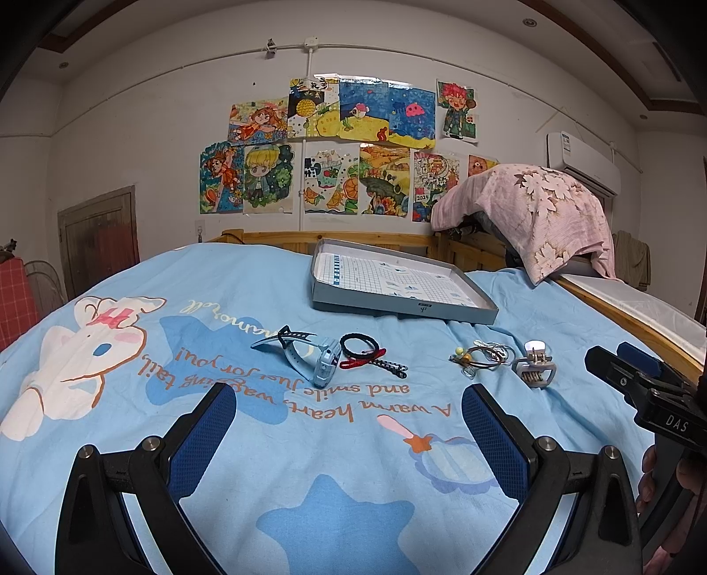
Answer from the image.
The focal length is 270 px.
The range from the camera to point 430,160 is 118.3 centimeters.
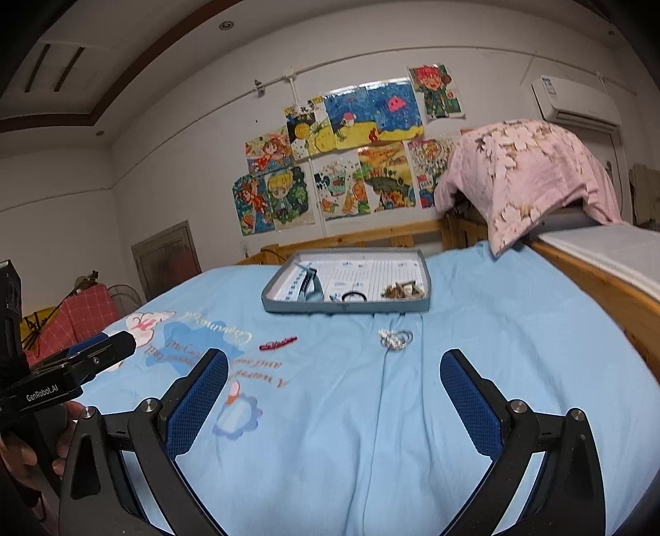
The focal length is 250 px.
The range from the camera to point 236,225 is 152.9 centimeters.
